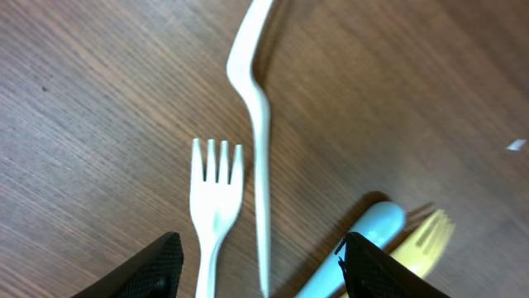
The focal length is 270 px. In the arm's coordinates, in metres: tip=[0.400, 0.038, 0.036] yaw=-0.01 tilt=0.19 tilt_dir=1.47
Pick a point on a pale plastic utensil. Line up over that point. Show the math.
Pale plastic utensil: at (216, 194)
Spot straight below the gripper: (261, 188)
Error right in the image ≈ -0.024 m
Error up in the image ≈ -0.002 m
Image right, in the arm's axes = (cos(yaw), sin(yaw)) = (cos(-0.01), sin(-0.01)) = (1.000, -0.010)
Image up, in the arm's axes = (-sin(yaw), cos(yaw)) = (0.010, 1.000)
Move = error right × image right + error up × image up = -0.024 × (1.000, -0.010) + (-0.002) × (0.010, 1.000) = (-0.024, -0.002) m
New position = tip + move = (0.400, 0.038) + (-0.024, -0.002) = (0.376, 0.036) m
Length of the move = √((-0.024)² + (-0.002)²) = 0.024 m
Already lined up (within 0.02 m)? 0.024 ≥ 0.02, so no
